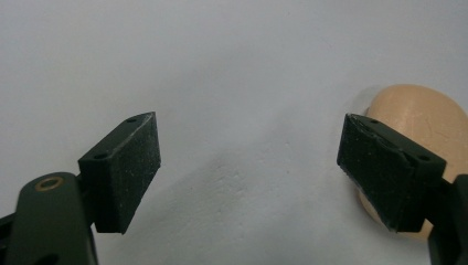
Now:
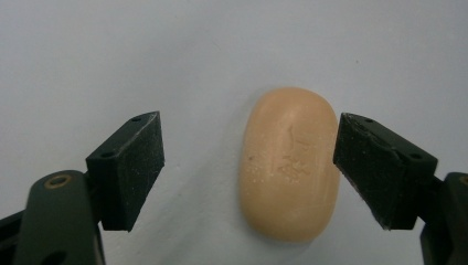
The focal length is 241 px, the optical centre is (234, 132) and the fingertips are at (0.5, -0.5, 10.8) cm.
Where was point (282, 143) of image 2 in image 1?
[419, 132]
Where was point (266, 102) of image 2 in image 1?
[387, 97]
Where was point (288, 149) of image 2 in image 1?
[427, 138]
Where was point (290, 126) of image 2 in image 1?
[426, 117]
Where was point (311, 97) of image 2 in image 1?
[435, 95]
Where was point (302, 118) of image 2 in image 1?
[435, 112]
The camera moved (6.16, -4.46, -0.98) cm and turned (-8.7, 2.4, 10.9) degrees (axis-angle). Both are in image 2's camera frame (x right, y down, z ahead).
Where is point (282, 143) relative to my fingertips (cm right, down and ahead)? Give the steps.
Match in image 1: (419, 132)
Lens distortion: small
With the camera's turn undone = (419, 132) rotated by (8.7, -2.4, -10.9) degrees = (401, 62)
Disparity in x = 401 − 282 = 119 px
Pixels from centre = 401 − 234 = 167 px
Depth = (focal length × move right − pixels from centre × move ahead) / disparity = (241 × 6.16 − 167 × (-0.98)) / 119 = (1484.56 − (-163.66)) / 119 = 1648.22 / 119 = 13.9 cm
Right of the camera = (x − centre x) × depth / focal length = (282 − 234) × 13.9 / 241 = 2.8 cm
Down from the camera = (y − centre y) × depth / focal length = (143 − 132) × 13.9 / 241 = 0.6 cm
From the fingertips = (right, down, depth) − fingertips = (2.8, 0.6, 13.9) − (0.5, -0.5, 10.8) = (2.3, 1.1, 3.1) cm
Would closing now pinch that exact spot? no
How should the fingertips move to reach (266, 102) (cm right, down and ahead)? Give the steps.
Match in image 1: (387, 97)
Lens distortion: small
With the camera's turn undone = (387, 97) rotated by (8.7, -2.4, -10.9) degrees = (367, 32)
Disparity in x = 367 − 266 = 101 px
Pixels from centre = 367 − 234 = 133 px
Depth = (focal length × move right − pixels from centre × move ahead) / disparity = (241 × 6.16 − 133 × (-0.98)) / 101 = (1484.56 − (-130.34)) / 101 = 1614.9 / 101 = 16.0 cm
Right of the camera = (x − centre x) × depth / focal length = (266 − 234) × 16.0 / 241 = 2.1 cm
Down from the camera = (y − centre y) × depth / focal length = (102 − 132) × 16.0 / 241 = -2.0 cm
From the fingertips = (right, down, depth) − fingertips = (2.1, -2.0, 16.0) − (0.5, -0.5, 10.8) = (1.6, -1.5, 5.2) cm
Would closing now pinch that exact spot? no
